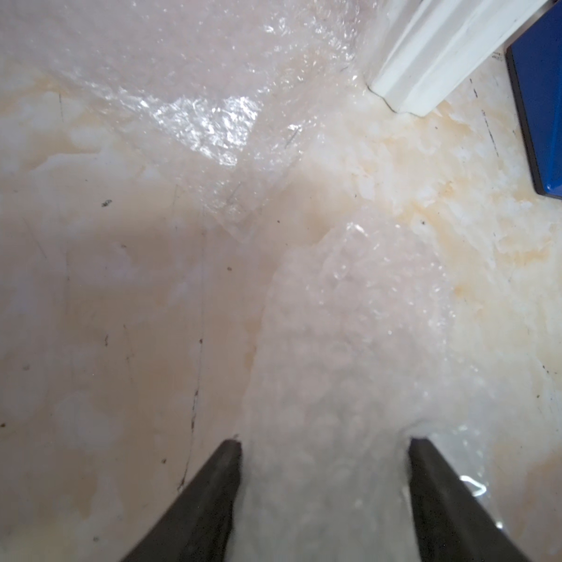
Measured along the approach axis, the fingertips are short of the bubble wrap sheet located at x=213, y=78 by 5.0 in.
To point right at the bubble wrap sheet located at x=213, y=78, I need to shift 2.2 in left and 4.0 in up.
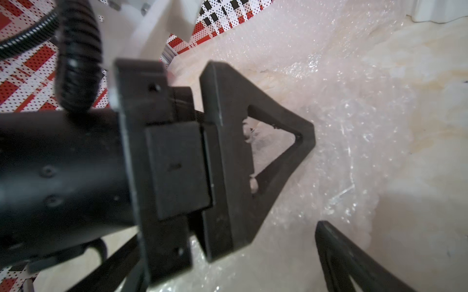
Measured along the approach axis, the fingertips are short of the bubble wrap sheet located at x=304, y=41 by 10.5 in.
To point right at the bubble wrap sheet located at x=304, y=41, I need to shift 4.6 in right and 4.3 in up.
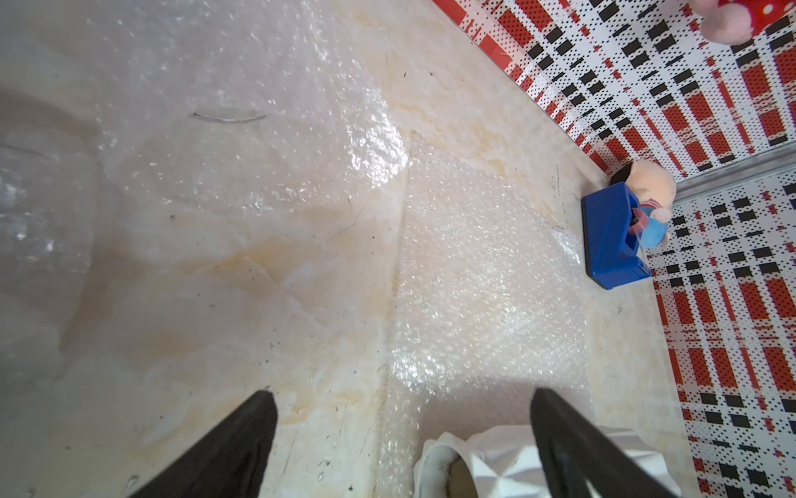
Measured along the approach axis, the fingertips are short of the bubble wrap sheet located at x=487, y=334 by 5.7 in.
